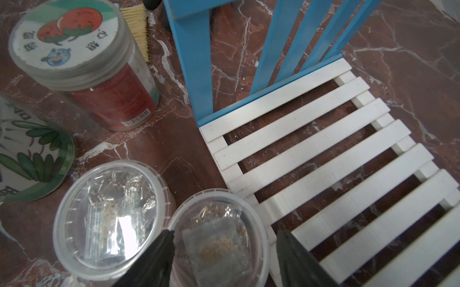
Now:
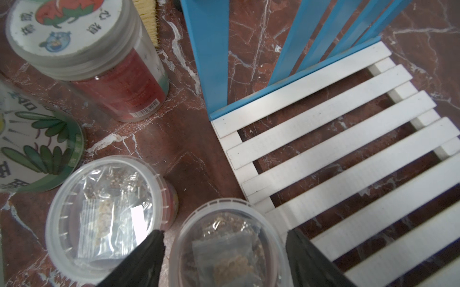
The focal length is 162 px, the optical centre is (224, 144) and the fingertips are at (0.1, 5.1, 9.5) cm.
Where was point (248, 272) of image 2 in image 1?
[233, 251]
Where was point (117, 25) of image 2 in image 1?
[114, 43]
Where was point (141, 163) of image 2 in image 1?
[143, 165]
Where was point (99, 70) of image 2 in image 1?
[95, 82]
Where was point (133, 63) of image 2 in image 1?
[126, 75]
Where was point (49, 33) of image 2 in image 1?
[50, 49]
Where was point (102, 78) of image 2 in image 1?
[98, 89]
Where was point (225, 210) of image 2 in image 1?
[209, 198]
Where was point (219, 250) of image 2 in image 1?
[207, 235]
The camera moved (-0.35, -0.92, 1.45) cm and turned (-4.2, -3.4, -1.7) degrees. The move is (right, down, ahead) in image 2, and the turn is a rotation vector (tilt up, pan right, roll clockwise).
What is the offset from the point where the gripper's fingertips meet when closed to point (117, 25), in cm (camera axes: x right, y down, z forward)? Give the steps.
Same point in image 1: (114, 43)
Lens distortion: small
Without the rotation = (114, 43) rotated by (4.2, 3.4, 1.7) degrees = (126, 27)
Parallax in x = 126 - 117 = 9 px, too small to triangulate
Depth ≈ 10.9 cm
Right of the camera ≈ -7.2 cm
Down from the camera ≈ -7.5 cm
Offset = (right, down, depth) - fingertips = (-7.2, -7.5, 10.9) - (0.1, 5.1, 9.5) = (-7.3, -12.6, 1.4) cm
Would closing now pinch that exact spot? no
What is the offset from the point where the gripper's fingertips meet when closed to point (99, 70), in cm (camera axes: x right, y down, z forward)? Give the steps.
Same point in image 1: (95, 82)
Lens distortion: small
Without the rotation = (95, 82) rotated by (4.2, 3.4, 1.7) degrees = (108, 67)
Parallax in x = 108 - 99 = 9 px, too small to triangulate
Depth ≈ 11.4 cm
Right of the camera ≈ -8.9 cm
Down from the camera ≈ -4.9 cm
Offset = (right, down, depth) - fingertips = (-8.9, -4.9, 11.4) - (0.1, 5.1, 9.5) = (-9.0, -10.0, 1.9) cm
Would closing now pinch that exact spot? no
